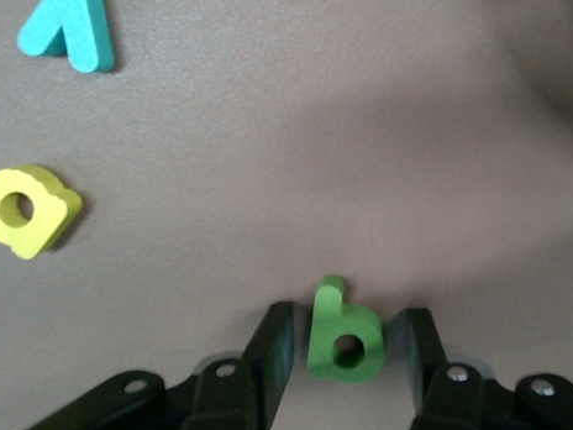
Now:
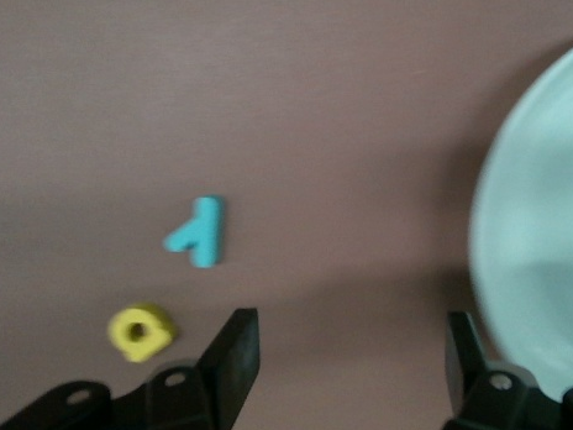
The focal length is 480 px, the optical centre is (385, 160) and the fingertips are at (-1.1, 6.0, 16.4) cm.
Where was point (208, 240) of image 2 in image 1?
[86, 25]
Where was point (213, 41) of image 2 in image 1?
out of view
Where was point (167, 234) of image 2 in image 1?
[20, 23]
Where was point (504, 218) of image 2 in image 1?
out of view
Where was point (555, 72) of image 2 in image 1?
out of view
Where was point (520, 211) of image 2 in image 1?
out of view
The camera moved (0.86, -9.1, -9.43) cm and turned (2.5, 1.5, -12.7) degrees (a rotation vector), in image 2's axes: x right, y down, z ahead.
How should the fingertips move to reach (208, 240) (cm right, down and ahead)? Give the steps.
Match in image 1: (86, 25)
Lens distortion: small
Without the rotation = (86, 25) rotated by (-2.5, -1.5, 12.7) degrees = (108, -18)
Disparity in y = -18 - 240 = -258 px
Pixels from centre = -18 - 160 = -178 px
Depth = (focal length · move down - pixels from centre · move ahead) / disparity = (480 · (-9.1) - (-178) · (-9.43)) / (-258) = (-4368 - 1678.54) / (-258) = -6046.54 / (-258) = 23.4 cm
Right of the camera = (x - centre x) · depth / focal length = (208 - 385) · 23.4 / 480 = -8.6 cm
Down from the camera = (y - centre y) · depth / focal length = (240 - 160) · 23.4 / 480 = 3.9 cm
Offset = (right, down, depth) - fingertips = (-8.6, 3.9, 23.4) - (-1.1, 6.0, 16.4) = (-7.5, -2.1, 7.0) cm
Between the fingers? no
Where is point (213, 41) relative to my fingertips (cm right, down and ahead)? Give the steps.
Match in image 1: out of view, so can't triangulate
Depth by eye ≈ 22.4 cm
Right of the camera = (x - centre x) · depth / focal length = (213 - 385) · 22.4 / 480 = -8.0 cm
Down from the camera = (y - centre y) · depth / focal length = (41 - 160) · 22.4 / 480 = -5.6 cm
Offset = (right, down, depth) - fingertips = (-8.0, -5.6, 22.4) - (-1.1, 6.0, 16.4) = (-6.9, -11.6, 6.0) cm
Between the fingers? no
